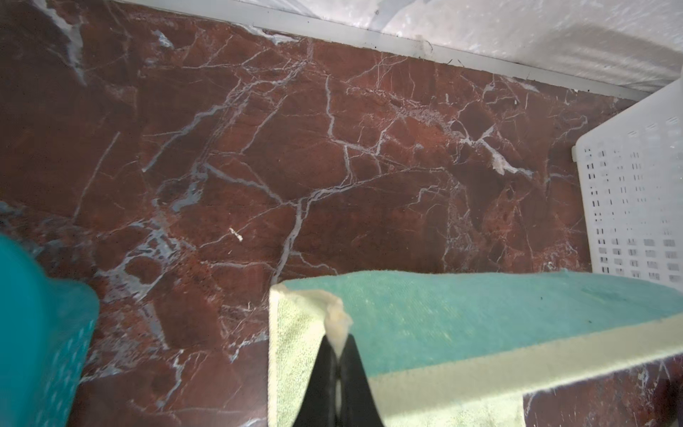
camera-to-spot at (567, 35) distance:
288mm
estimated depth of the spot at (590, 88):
342mm
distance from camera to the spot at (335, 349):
85mm
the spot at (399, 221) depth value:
222mm
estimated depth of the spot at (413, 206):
228mm
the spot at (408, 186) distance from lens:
229mm
